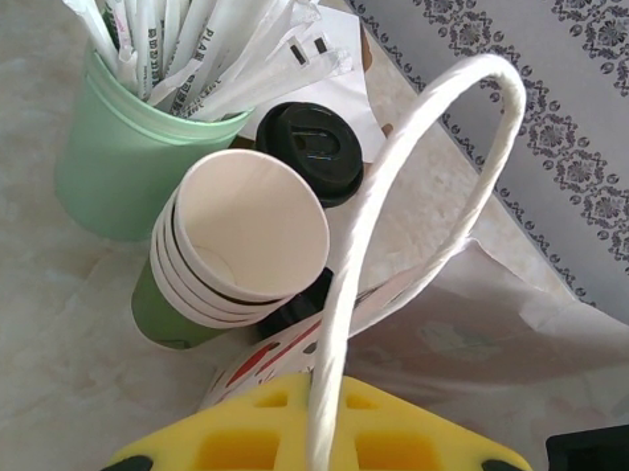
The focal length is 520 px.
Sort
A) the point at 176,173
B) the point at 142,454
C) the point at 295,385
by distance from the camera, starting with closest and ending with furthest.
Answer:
the point at 142,454 → the point at 295,385 → the point at 176,173

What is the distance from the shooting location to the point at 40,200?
0.38 m

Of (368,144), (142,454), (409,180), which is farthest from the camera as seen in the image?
(409,180)

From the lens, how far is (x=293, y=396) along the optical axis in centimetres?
8.3

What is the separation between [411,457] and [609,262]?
749mm

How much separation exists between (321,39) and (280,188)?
0.288 feet

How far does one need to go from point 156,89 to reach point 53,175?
0.19 metres

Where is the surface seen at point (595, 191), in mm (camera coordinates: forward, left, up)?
(686, -373, 59)

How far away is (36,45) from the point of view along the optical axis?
0.44 metres

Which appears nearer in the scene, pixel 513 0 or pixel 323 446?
pixel 323 446

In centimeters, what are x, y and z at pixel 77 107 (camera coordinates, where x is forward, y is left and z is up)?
(31.6, 14.6, 7.9)

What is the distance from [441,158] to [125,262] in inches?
16.84

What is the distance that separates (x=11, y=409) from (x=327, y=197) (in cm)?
24.3

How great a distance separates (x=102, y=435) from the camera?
339 millimetres

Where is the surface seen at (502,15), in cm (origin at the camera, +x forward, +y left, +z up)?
(66.9, -24.7, 29.0)

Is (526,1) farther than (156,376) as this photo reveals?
Yes

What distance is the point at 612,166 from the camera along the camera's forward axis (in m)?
0.66

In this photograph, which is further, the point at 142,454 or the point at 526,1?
the point at 526,1

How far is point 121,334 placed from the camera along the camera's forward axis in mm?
371

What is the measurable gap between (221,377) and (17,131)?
0.803 ft

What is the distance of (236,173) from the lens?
11.81 inches

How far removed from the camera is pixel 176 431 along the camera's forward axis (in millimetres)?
72

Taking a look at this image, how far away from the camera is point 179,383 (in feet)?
1.24
